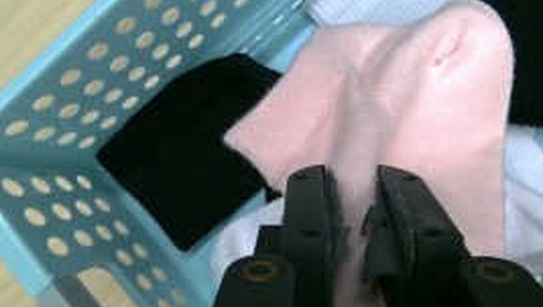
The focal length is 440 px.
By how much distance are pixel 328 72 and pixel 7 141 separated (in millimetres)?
135

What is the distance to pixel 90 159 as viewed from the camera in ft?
0.791

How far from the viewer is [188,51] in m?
0.228

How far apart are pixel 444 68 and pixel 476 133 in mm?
20

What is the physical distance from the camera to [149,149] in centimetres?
23.8

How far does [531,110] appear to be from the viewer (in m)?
0.195

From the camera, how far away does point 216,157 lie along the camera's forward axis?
0.772 ft

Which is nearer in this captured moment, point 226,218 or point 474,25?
point 474,25

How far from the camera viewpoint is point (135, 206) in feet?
0.804

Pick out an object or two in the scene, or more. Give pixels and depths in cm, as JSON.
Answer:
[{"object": "blue perforated basket", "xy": [13, 181], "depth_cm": 18.8}, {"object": "pink sock", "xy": [391, 110], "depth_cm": 11.8}]

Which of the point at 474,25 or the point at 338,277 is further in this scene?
the point at 474,25

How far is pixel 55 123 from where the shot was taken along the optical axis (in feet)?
0.661

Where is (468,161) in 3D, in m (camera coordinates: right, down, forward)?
(0.053, 0.002, 0.115)

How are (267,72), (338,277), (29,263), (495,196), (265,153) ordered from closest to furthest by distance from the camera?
(338,277)
(495,196)
(265,153)
(29,263)
(267,72)

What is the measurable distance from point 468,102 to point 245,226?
0.142 m

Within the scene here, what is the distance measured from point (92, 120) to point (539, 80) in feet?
0.685

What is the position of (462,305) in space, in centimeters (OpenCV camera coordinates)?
(3.1, 2.5, 6.8)

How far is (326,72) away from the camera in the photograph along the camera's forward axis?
0.137m
